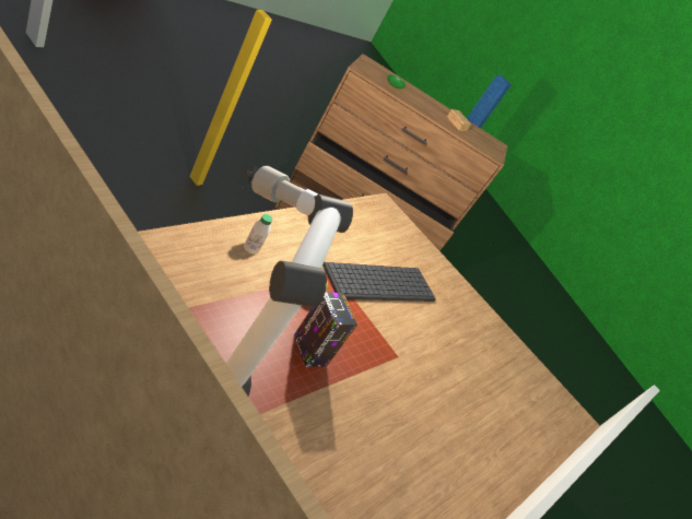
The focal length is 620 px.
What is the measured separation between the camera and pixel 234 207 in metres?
2.883

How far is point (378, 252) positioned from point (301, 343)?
1.805ft

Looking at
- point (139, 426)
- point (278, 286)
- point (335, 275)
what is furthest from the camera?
point (335, 275)

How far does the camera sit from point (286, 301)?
38.92 inches

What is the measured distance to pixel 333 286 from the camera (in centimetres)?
172.5

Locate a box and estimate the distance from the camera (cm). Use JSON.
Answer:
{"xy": [325, 330], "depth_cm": 141.8}

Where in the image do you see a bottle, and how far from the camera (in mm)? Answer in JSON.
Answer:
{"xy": [258, 234], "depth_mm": 1634}

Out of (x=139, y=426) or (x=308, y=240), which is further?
(x=308, y=240)

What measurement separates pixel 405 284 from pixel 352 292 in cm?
21.3

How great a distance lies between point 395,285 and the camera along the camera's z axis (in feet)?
6.073

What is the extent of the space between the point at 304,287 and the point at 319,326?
46.9 centimetres

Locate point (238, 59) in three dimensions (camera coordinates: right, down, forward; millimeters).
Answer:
(-432, -807, 2512)

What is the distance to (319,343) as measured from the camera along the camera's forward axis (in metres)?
1.433

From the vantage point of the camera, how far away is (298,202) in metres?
1.295

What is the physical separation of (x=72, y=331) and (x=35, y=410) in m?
0.253

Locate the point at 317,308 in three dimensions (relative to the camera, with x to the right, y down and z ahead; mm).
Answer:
(-66, 115, 1452)

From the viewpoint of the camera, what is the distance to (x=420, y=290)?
1.890m

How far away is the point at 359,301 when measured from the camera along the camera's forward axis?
1747 mm

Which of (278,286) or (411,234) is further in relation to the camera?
(411,234)

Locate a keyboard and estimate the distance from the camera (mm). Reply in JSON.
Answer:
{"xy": [378, 282], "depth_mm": 1823}
